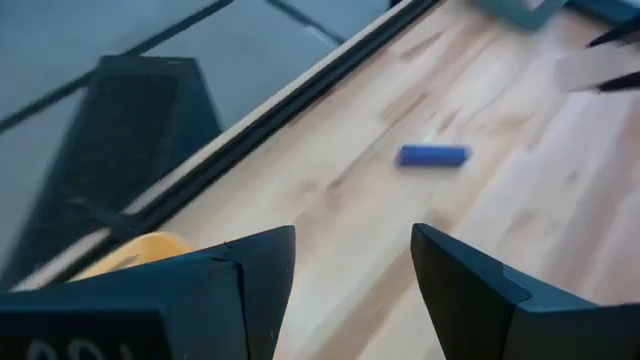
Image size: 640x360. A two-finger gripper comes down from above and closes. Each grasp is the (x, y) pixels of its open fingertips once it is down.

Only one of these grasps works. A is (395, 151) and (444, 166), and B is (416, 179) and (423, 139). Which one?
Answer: B

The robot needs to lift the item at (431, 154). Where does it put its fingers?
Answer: [[438, 140], [440, 181]]

